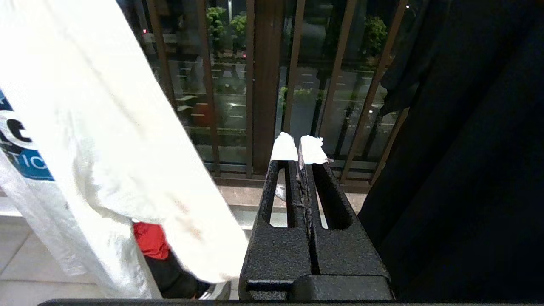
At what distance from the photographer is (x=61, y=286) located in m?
1.076

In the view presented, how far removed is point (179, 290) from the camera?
78.3cm

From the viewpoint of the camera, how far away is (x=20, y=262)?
1.129 meters

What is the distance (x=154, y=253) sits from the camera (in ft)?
2.653

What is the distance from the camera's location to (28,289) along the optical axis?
106.3 centimetres

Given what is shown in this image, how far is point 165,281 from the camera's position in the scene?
2.588 ft

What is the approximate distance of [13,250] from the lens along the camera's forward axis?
116.8 cm

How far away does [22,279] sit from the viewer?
108.6 cm
